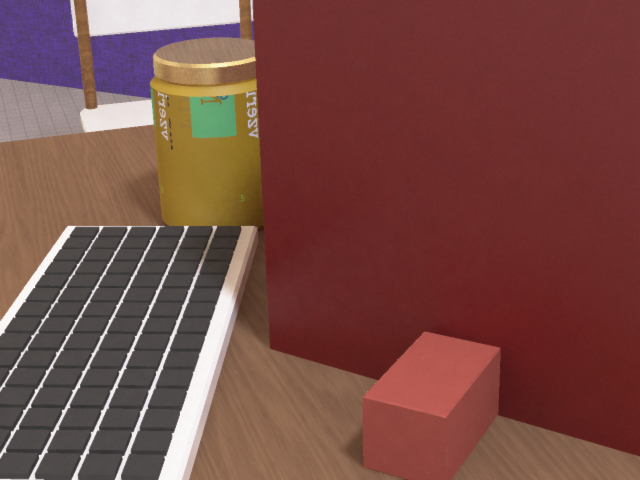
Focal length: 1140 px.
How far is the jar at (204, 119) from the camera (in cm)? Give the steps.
True size ≈ 13.0 cm
Edge pixels: (201, 38), (210, 225)
Size in pixels = √((210 − 201)² + (225 − 38)²) = 187 px
Distance = focal length × true size / size in pixels = 1140 × 13.0 / 187 = 79.3 cm
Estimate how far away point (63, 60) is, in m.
4.557
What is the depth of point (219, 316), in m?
0.635
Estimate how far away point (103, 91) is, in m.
4.515
